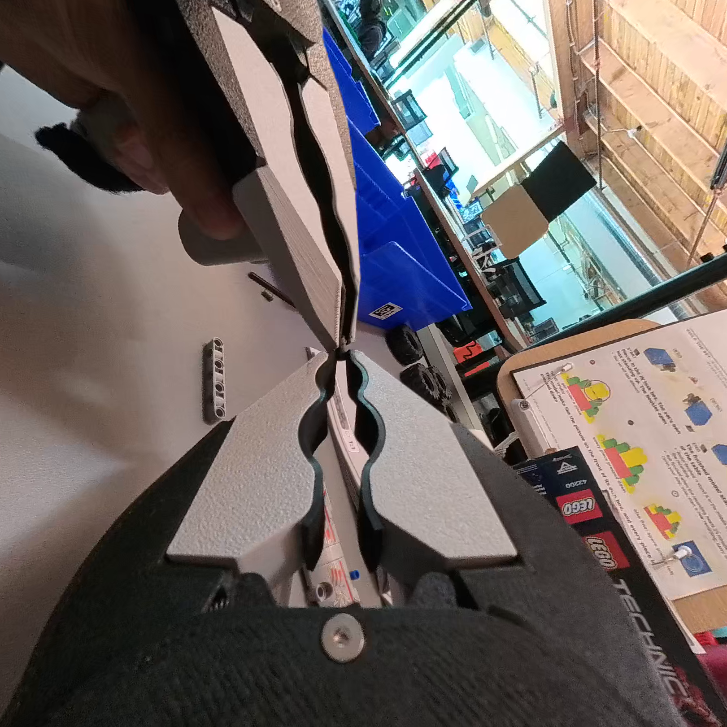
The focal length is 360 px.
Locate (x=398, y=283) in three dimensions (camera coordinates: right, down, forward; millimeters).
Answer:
(34, -80, 381)

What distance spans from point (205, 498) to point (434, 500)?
0.05 metres

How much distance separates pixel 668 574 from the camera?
0.39m

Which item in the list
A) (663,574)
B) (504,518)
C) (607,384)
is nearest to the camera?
(504,518)

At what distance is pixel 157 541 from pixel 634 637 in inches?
3.09

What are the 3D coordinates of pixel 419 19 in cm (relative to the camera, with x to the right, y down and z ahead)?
(63.7, -413.0, 472.4)

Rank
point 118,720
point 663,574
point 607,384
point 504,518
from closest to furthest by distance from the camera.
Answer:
point 118,720 → point 504,518 → point 663,574 → point 607,384

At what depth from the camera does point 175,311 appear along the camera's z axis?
21.0cm

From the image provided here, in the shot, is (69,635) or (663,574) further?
(663,574)

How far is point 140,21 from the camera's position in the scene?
0.10 metres

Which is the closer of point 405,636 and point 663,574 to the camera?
point 405,636

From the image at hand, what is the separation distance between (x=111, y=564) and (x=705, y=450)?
581mm

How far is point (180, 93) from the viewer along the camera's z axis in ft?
0.36

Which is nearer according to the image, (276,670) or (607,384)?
(276,670)

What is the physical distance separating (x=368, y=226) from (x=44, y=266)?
1.624ft

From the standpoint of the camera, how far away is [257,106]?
110 mm

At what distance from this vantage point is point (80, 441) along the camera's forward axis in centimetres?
13.5

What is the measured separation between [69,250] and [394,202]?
19.29 inches

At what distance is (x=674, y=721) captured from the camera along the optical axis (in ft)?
0.15

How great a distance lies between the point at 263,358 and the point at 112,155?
0.14 m

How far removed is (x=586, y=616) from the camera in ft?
0.18

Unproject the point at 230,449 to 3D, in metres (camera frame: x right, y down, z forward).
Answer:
(-0.032, 0.021, 0.083)

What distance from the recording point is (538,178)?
1.88m
